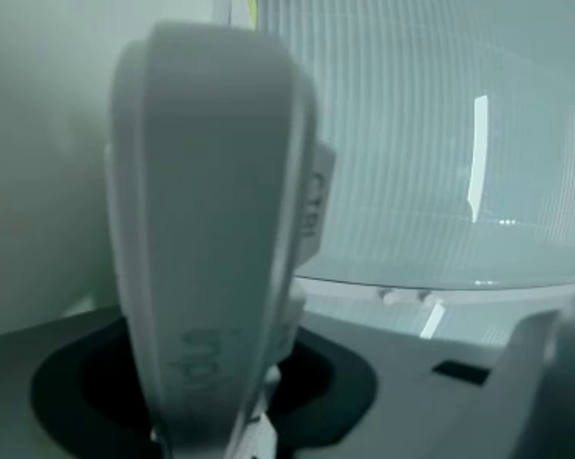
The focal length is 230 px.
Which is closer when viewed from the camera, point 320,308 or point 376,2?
point 376,2

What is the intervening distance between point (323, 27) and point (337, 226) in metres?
0.372

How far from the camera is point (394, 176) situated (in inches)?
17.36

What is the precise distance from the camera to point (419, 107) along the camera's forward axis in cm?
39.8

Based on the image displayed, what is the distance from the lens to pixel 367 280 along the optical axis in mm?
507

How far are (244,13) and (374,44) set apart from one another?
0.275 meters

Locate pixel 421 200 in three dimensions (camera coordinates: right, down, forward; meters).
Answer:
(0.263, -0.049, 0.457)

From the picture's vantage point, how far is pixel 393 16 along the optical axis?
1.102 feet

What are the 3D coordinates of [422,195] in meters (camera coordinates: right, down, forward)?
(0.265, -0.057, 0.454)

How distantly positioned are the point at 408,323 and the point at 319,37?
621 millimetres

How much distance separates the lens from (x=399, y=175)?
44.0 cm

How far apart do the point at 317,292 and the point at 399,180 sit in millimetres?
266

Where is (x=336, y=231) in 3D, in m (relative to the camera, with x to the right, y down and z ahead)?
(0.094, 0.004, 0.473)

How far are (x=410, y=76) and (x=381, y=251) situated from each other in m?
0.332

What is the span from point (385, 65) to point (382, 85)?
3.9 centimetres

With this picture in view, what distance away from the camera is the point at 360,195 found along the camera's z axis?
451 mm

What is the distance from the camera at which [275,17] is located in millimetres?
329

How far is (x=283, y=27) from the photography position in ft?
1.108

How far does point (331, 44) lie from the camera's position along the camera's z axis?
1.161 ft
